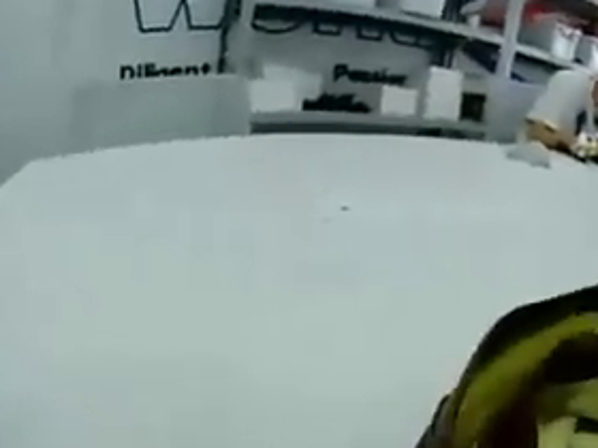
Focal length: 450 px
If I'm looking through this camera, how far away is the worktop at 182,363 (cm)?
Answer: Approximately 22.1 centimetres
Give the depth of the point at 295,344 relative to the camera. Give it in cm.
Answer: Approximately 23.6 centimetres
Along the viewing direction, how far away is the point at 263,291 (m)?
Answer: Approximately 0.296 metres
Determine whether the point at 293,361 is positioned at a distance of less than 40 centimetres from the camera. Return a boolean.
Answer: True
